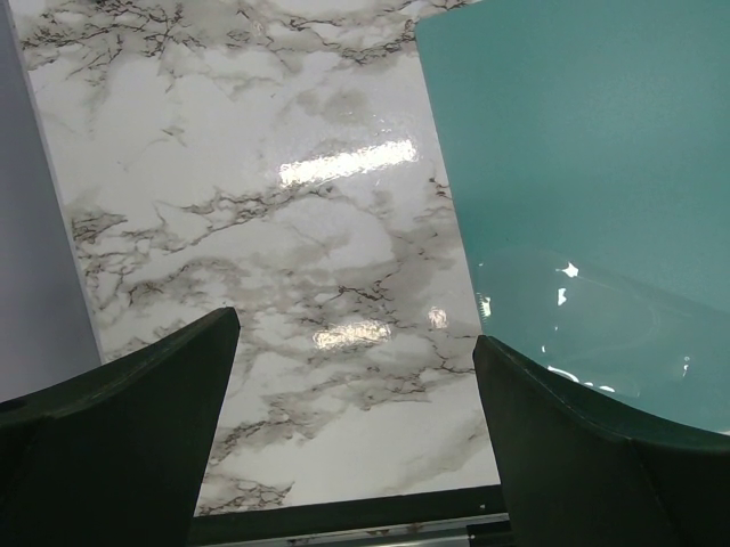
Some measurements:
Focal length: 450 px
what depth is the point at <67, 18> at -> 0.278 m from the camera.
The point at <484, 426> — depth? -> 0.315 m, roughly.
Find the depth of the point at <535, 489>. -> It's roughly 0.095 m from the lens.
